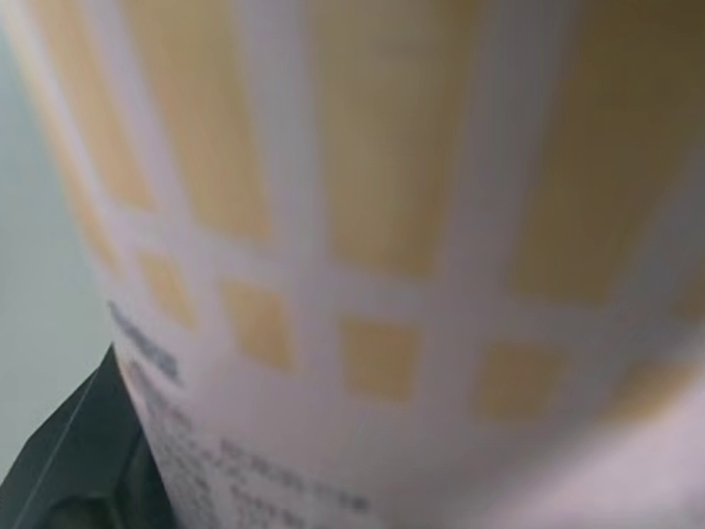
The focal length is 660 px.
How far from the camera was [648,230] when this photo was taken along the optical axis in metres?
0.043

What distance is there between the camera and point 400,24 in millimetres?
38

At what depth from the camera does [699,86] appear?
39 millimetres

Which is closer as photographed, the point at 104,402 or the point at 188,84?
the point at 188,84

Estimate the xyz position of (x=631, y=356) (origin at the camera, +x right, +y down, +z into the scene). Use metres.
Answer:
(0.022, 0.007, 0.050)

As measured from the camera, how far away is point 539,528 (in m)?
0.061

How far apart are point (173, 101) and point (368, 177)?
0.57 inches

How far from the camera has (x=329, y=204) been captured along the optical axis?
0.147 feet

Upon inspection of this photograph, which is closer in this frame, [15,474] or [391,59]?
[391,59]

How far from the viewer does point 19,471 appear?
0.062 m

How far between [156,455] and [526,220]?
43mm

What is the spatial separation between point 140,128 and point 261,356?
2.0cm

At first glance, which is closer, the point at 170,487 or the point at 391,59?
the point at 391,59

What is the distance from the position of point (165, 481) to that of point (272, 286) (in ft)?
0.090

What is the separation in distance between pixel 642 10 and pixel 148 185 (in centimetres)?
3.6

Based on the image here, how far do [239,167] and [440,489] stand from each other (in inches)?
1.29

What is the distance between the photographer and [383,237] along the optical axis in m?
0.045

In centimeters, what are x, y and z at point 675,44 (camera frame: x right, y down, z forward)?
(1.9, -1.3, 3.7)

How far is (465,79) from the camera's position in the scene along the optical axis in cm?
3.9

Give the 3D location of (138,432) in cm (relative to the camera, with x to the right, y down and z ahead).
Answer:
(-2.0, 1.6, 6.4)

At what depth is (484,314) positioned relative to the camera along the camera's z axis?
0.156 ft
